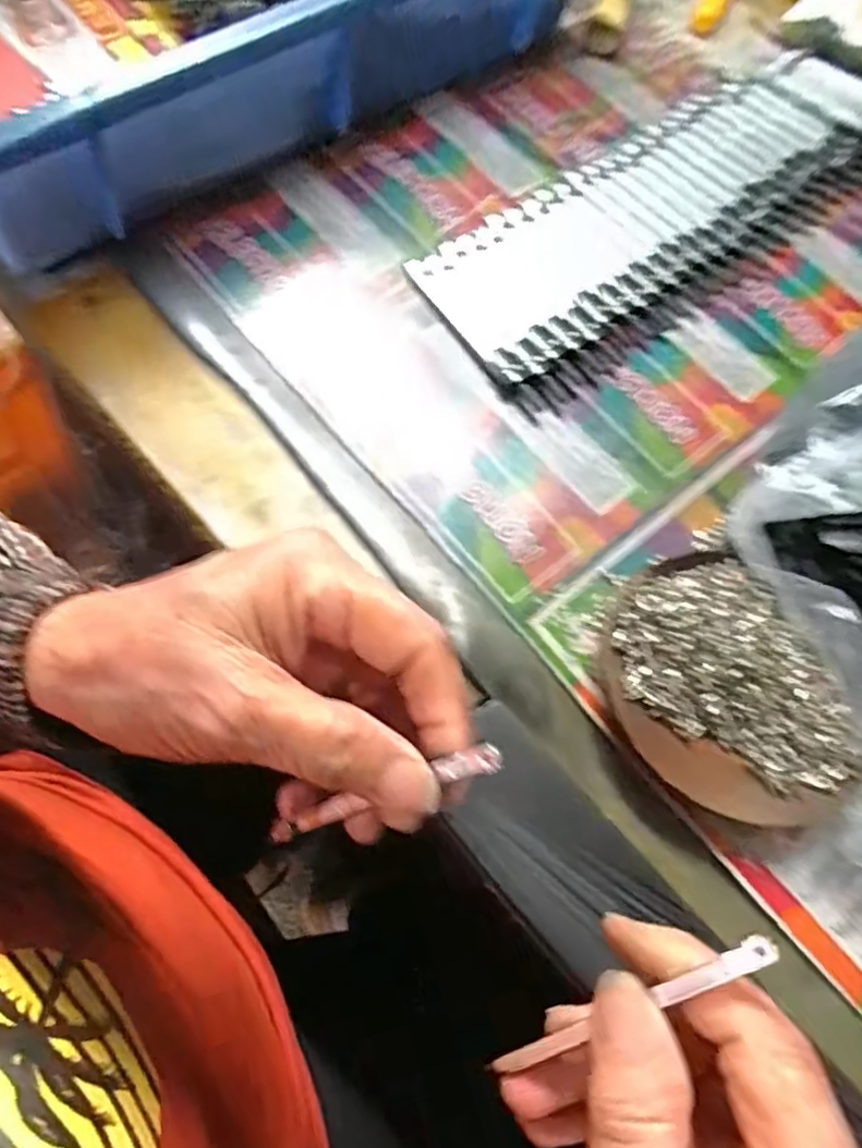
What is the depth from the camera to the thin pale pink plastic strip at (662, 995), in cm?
16.9
